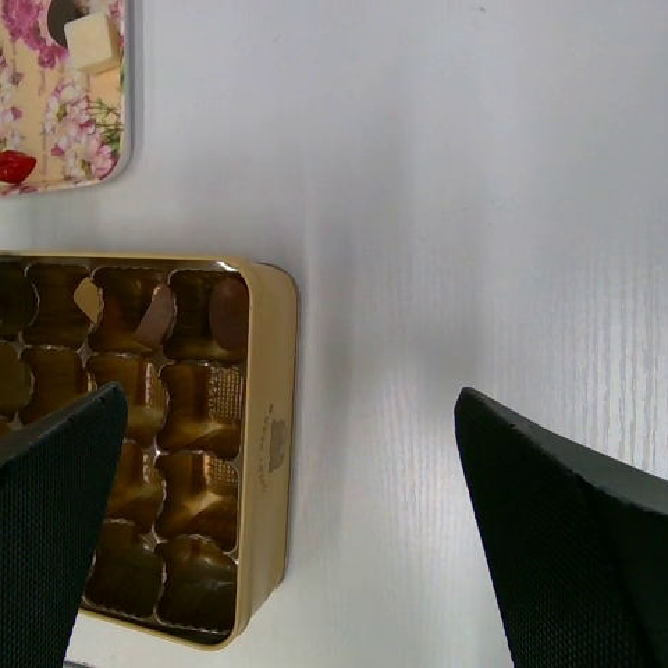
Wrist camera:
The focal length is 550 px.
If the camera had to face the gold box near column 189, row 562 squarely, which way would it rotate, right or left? left
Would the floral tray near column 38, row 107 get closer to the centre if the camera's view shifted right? no
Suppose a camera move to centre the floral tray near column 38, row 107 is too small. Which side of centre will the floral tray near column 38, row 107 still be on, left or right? left
